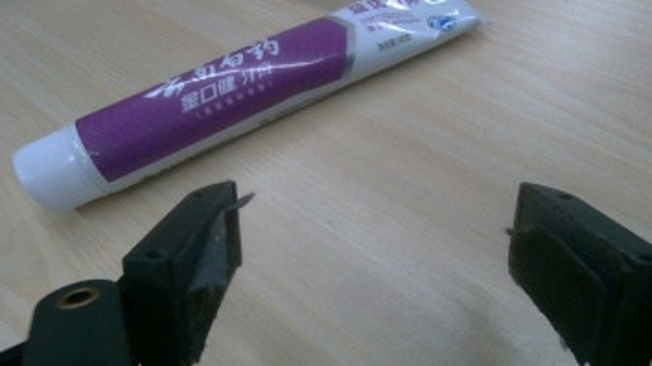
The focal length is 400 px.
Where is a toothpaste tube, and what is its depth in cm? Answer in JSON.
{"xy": [177, 118], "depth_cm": 14.6}
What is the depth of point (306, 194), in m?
0.152
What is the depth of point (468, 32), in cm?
19.1
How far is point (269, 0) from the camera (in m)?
0.224
